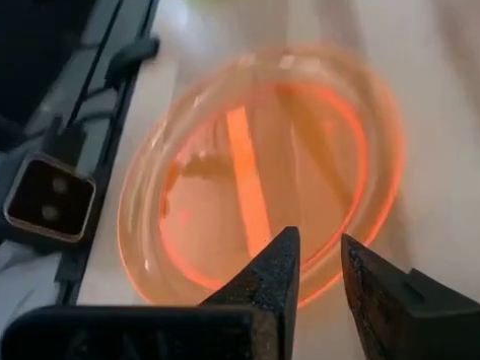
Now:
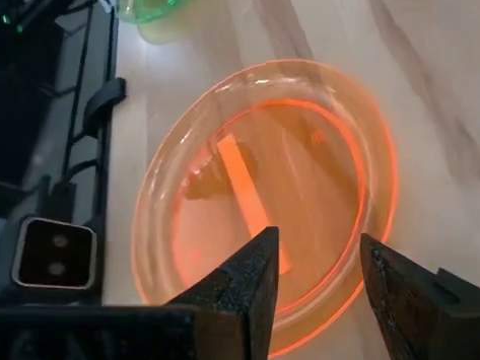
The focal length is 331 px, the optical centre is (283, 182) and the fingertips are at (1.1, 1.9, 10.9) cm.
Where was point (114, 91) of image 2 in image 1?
[147, 47]
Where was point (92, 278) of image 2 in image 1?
[84, 230]
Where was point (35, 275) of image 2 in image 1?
[26, 213]
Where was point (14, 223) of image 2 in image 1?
[14, 160]
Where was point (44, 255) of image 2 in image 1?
[39, 196]
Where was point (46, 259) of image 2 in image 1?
[40, 200]
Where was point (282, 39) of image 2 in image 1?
[334, 27]
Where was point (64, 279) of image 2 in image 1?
[55, 224]
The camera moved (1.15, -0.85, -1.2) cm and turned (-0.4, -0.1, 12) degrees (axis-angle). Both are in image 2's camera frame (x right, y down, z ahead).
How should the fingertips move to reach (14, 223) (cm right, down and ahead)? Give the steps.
Match in image 1: (14, 160)
Lens distortion: small
Without the rotation = (14, 160) rotated by (0.4, 0.1, -12) degrees = (16, 214)
Parallax in y = 214 - 223 = -9 px, too small to triangulate
Depth ~ 18.9 cm
Right of the camera ~ -15.6 cm
Down from the camera ~ 2.4 cm
Offset = (right, down, depth) - fingertips = (-15.6, 2.4, 18.9) - (1.1, 1.9, 10.9) = (-16.7, 0.5, 8.0) cm
Between the fingers? no
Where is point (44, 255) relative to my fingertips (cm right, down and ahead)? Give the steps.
Match in image 1: (39, 196)
Lens distortion: small
Without the rotation = (39, 196) rotated by (0.4, 0.1, -12) degrees = (48, 244)
Parallax in y = 244 - 255 = -11 px
Pixels from centre = 244 - 182 = 62 px
Depth = (focal length * move down - pixels from centre * move ahead) / parallax = (331 * (-0.85) - 62 * (-1.2)) / (-11) = (-281.35 - (-74.4)) / (-11) = -206.95 / (-11) = 18.8 cm
Right of the camera ~ -13.8 cm
Down from the camera ~ 4.2 cm
Offset = (right, down, depth) - fingertips = (-13.8, 4.2, 18.8) - (1.1, 1.9, 10.9) = (-14.9, 2.3, 7.9) cm
Between the fingers? no
